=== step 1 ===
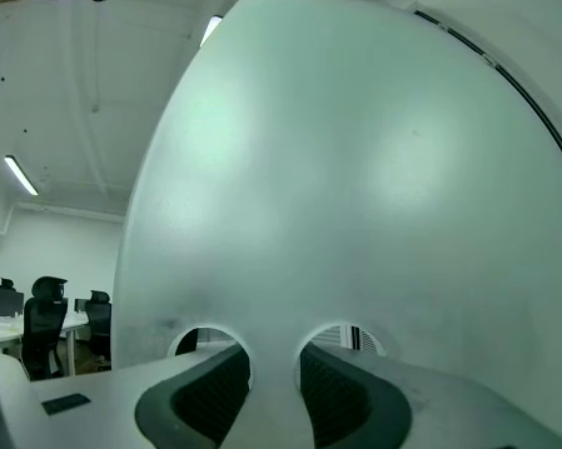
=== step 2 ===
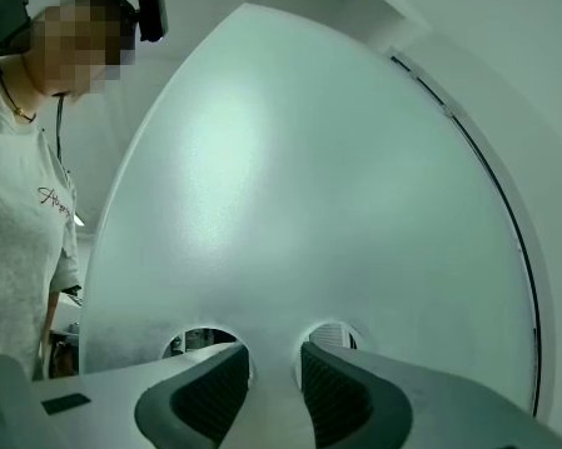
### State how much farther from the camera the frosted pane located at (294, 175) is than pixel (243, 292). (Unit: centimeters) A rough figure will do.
2 cm

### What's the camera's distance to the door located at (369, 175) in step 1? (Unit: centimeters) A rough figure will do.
12 cm

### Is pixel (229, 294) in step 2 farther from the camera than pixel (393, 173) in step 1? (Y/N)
N

